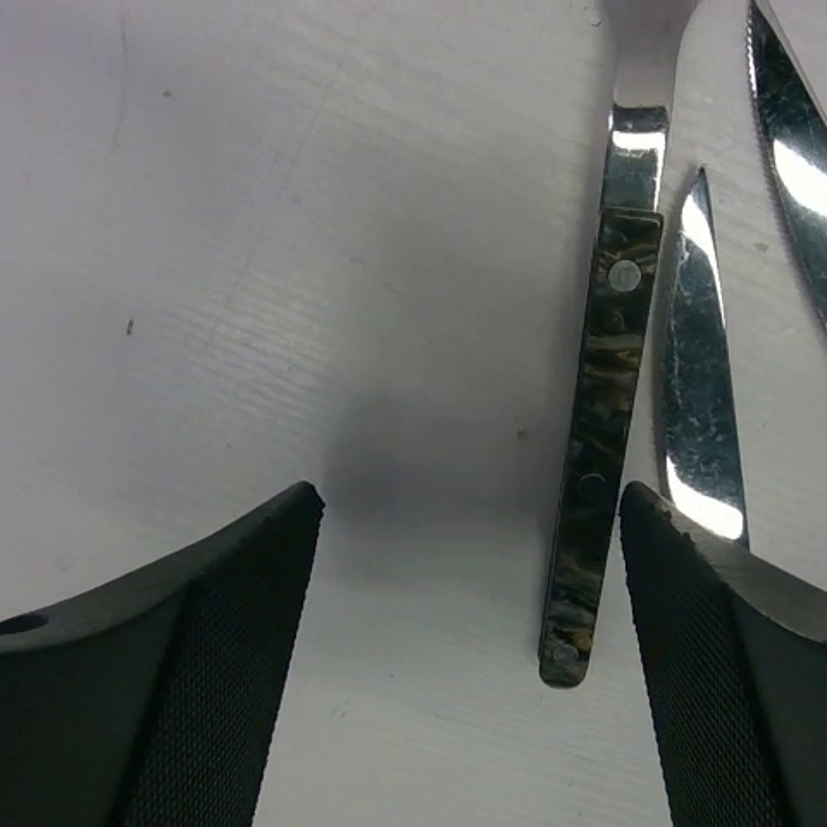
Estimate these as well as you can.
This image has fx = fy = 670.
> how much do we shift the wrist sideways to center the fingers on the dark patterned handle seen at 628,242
Right by 3.3 centimeters
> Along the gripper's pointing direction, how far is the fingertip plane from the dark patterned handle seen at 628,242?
2.9 centimeters
